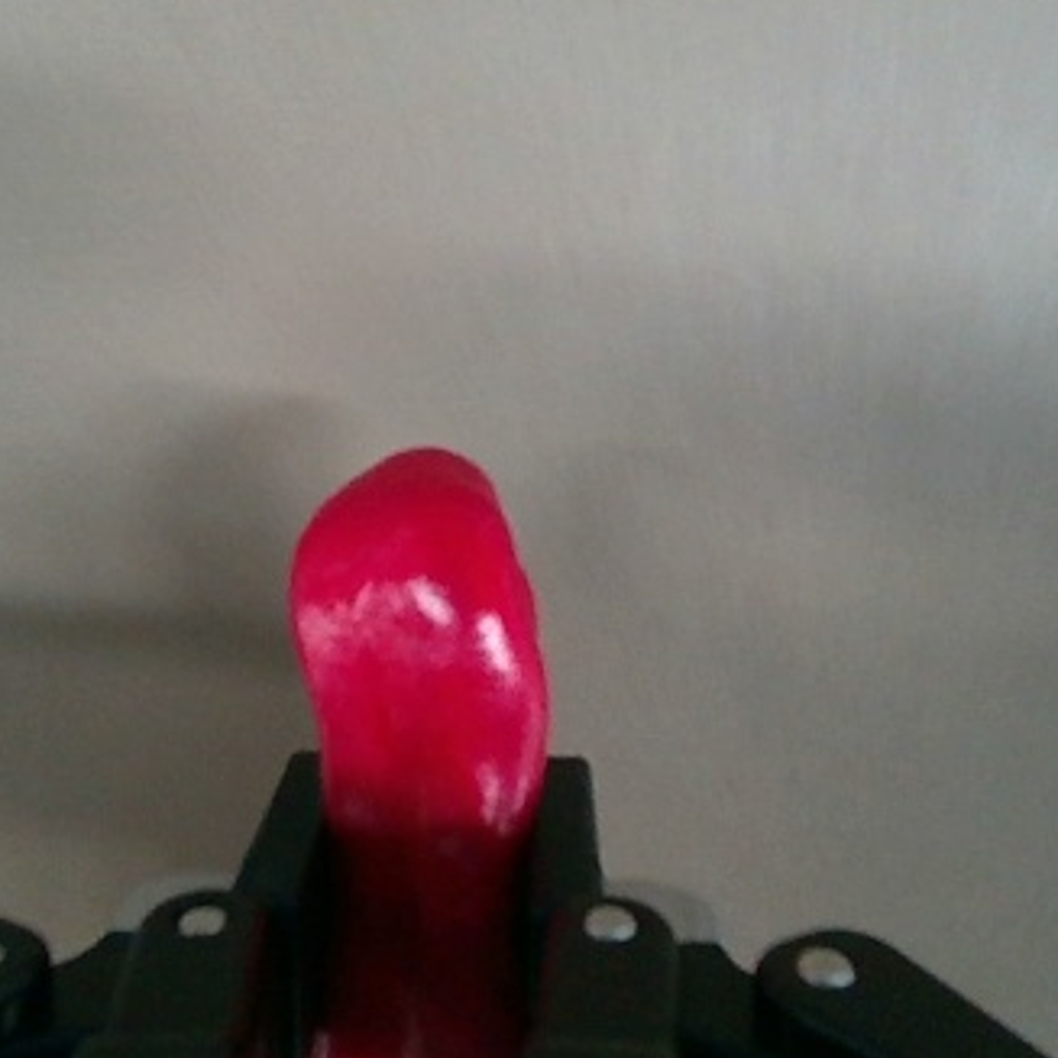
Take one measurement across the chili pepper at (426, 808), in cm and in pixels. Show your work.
Real span ≈ 2.3 cm
Edges: (324, 813), (534, 804)
Span in the image = √((534 − 324)² + (813 − 804)²) = 210 px
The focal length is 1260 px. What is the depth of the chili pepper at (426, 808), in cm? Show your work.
Distance from the camera = focal length × real span / span in the image = 1260 × 2.3 / 210 = 13.8 cm
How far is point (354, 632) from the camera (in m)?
0.131
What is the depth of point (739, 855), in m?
0.210
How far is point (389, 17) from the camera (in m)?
0.175
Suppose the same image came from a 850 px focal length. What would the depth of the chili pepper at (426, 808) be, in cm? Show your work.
Distance from the camera = focal length × real span / span in the image = 850 × 2.3 / 210 = 9.3 cm
